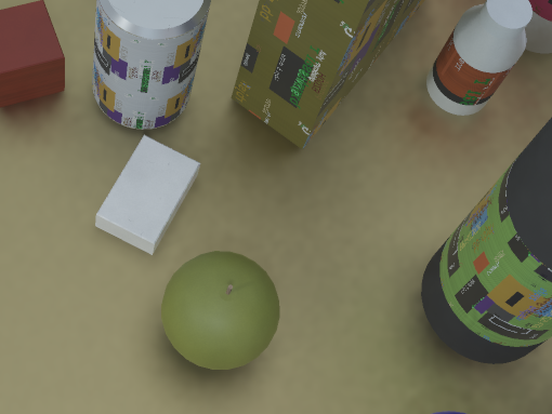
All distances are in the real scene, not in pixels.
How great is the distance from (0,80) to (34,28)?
40 millimetres

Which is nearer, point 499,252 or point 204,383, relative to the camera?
point 499,252

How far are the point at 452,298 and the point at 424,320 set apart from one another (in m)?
0.049

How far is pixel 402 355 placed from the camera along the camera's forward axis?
715 millimetres

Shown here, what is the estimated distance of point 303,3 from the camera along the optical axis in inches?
24.90

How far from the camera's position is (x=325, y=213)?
74.4 centimetres

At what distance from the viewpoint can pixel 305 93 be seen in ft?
2.305

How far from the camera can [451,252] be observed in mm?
678

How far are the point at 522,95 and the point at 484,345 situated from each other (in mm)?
205

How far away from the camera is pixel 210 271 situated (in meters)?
0.648

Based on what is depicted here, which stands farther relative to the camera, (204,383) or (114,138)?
(114,138)

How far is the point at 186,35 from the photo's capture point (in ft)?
2.119

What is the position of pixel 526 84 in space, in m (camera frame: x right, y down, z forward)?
(0.180, -0.088, 0.812)

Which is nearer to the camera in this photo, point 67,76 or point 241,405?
point 241,405

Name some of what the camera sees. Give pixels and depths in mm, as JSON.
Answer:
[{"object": "box", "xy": [147, 195], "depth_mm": 705}, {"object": "bottle", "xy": [480, 52], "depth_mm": 725}, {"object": "cube", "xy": [21, 53], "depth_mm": 701}, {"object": "can", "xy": [148, 34], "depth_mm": 636}]

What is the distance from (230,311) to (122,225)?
0.100 metres

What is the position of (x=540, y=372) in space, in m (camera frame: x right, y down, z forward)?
(0.169, 0.106, 0.727)

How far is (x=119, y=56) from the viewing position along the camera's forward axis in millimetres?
665
